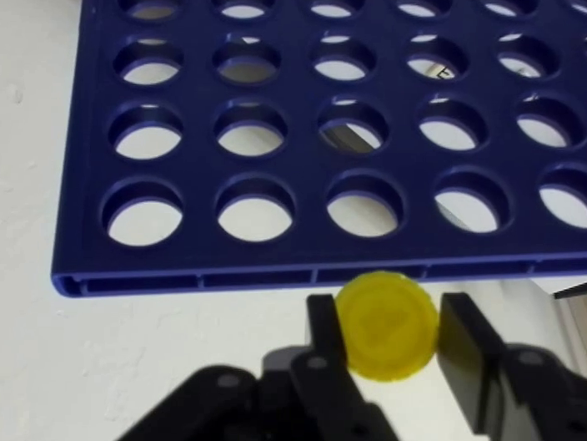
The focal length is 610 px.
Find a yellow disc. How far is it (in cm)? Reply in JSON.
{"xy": [387, 331], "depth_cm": 16.0}
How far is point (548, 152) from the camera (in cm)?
19.6
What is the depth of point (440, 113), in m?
0.208
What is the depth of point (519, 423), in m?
0.109
